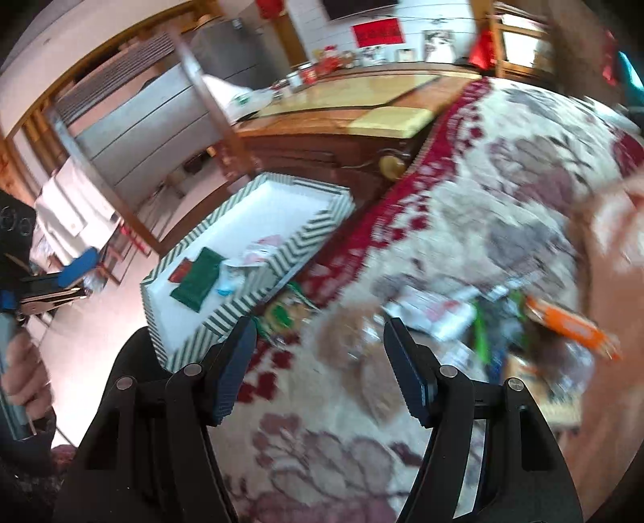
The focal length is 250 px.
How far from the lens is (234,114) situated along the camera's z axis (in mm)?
1102

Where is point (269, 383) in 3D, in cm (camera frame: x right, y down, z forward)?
(-5.2, 12.6, 23.5)

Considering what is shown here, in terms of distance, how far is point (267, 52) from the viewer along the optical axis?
2.049 m

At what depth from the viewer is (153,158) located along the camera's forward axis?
45.0 centimetres

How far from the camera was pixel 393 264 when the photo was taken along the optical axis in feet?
0.913

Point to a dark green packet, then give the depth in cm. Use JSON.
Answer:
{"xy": [197, 278], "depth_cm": 33.2}

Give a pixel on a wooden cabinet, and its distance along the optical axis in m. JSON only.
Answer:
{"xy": [322, 137], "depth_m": 0.686}

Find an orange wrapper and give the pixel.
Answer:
(571, 322)

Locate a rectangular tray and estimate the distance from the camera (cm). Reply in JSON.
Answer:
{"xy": [282, 258], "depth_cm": 29.1}

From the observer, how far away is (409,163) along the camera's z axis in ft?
1.824

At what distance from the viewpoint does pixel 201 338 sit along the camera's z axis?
0.824 feet

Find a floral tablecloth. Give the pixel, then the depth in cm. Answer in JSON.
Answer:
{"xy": [483, 193], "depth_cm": 29.9}

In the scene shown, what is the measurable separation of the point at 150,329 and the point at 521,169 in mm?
613

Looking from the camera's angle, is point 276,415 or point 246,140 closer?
point 276,415

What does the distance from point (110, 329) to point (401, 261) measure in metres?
1.734

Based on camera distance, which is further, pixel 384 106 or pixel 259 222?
pixel 384 106

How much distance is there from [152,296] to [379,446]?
41.8 cm

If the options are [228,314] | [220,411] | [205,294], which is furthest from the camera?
[205,294]

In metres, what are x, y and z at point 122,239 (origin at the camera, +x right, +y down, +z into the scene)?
(-1.858, -0.220, 1.795)

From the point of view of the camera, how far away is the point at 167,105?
1.381 ft

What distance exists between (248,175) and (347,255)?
0.405 metres

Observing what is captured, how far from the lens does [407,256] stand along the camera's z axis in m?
0.278
